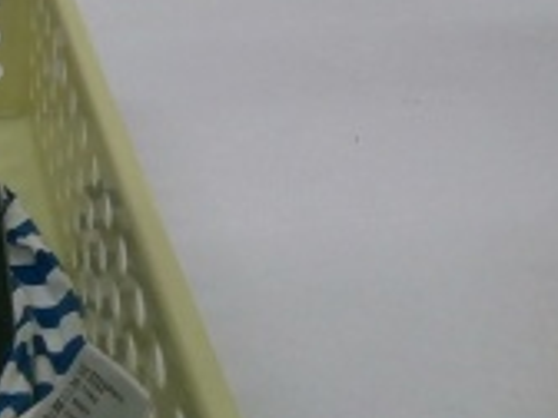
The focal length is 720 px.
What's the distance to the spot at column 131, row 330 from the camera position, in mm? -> 163 millimeters
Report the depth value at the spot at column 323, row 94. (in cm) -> 34.9 centimeters
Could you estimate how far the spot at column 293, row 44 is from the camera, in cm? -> 37.9 centimeters
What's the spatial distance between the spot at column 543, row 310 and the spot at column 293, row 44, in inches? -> 7.3 inches
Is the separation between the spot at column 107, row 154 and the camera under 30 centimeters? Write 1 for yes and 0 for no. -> 1
